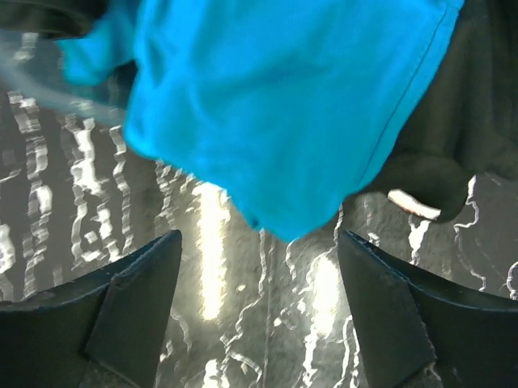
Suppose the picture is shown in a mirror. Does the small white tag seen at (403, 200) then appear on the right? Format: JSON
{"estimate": "no"}
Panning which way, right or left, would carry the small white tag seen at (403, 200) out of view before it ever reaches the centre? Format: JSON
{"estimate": "left"}
